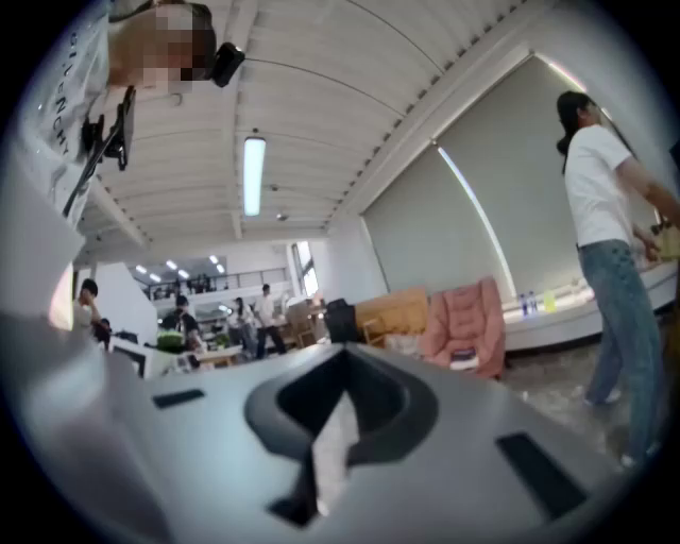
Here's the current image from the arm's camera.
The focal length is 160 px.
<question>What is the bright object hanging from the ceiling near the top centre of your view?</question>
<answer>It is a ceiling light that is switched on.</answer>
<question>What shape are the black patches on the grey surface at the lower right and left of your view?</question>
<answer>They are roughly rectangular strips.</answer>
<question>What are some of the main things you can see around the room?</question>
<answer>People, a padded chair, window blinds, ceiling lights</answer>
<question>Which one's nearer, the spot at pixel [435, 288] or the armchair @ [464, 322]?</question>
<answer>armchair @ [464, 322]</answer>
